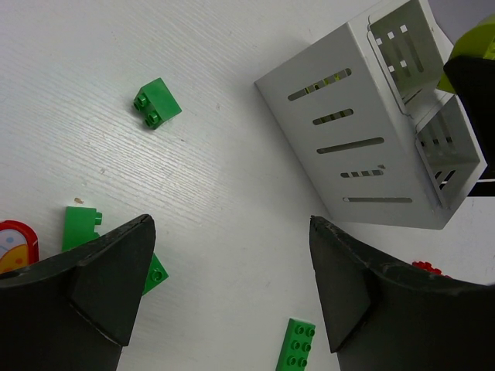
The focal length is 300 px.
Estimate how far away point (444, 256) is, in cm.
48.9
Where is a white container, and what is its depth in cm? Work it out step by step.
Pixel: (384, 143)
Opposite edges: (335, 31), (445, 224)
Size in pixels = sqrt((445 - 335)^2 + (224 - 31)^2) = 222 px
Real size ≈ 18.5 cm
Distance = focal length * real size / size in pixels = 300 * 18.5 / 222 = 25.0 cm
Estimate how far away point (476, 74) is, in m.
0.19
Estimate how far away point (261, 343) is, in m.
0.32
